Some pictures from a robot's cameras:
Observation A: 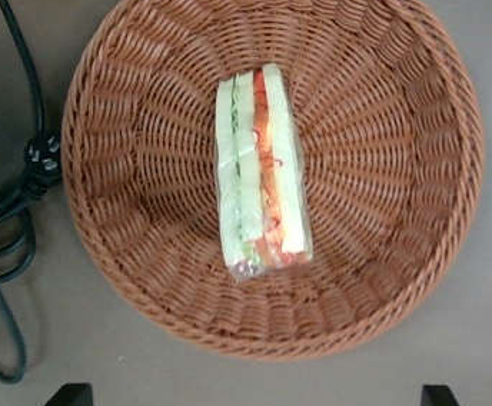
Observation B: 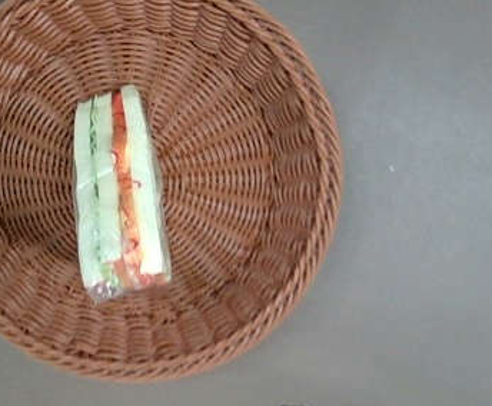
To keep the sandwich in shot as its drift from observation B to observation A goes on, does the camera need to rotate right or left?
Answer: Right
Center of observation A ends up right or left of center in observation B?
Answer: Left
